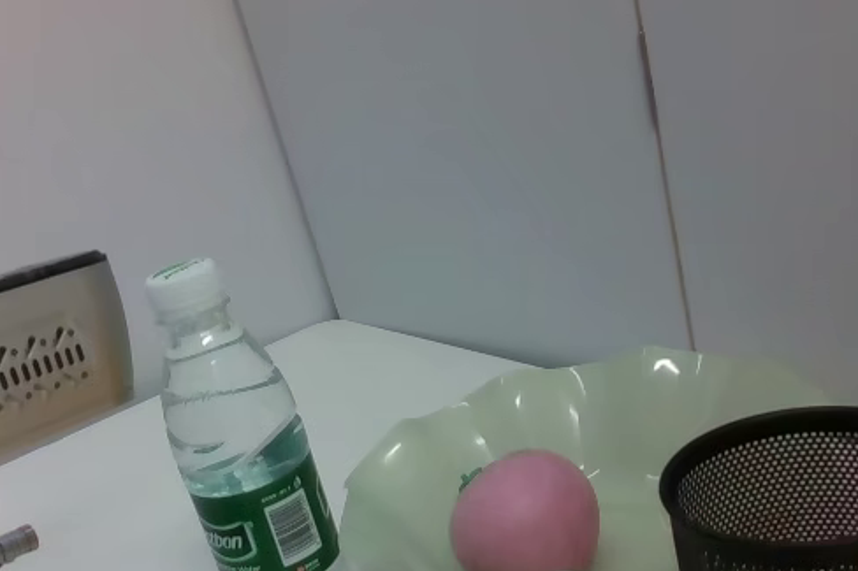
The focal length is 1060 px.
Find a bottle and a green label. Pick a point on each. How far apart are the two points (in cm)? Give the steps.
Bottle: at (232, 422), depth ~ 45.7 cm
Green label: at (271, 533), depth ~ 47.1 cm
Offset in the image plane ~ 5.2 cm
Depth offset = 47.1 - 45.7 = 1.4 cm
Distance = sqrt(offset in the image plane**2 + depth offset**2) = sqrt(5.2**2 + 1.4**2) = 5.4 cm
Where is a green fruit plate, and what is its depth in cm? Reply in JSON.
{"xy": [619, 413], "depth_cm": 54.2}
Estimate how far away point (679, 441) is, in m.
0.520
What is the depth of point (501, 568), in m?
0.456
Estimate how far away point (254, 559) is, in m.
0.476
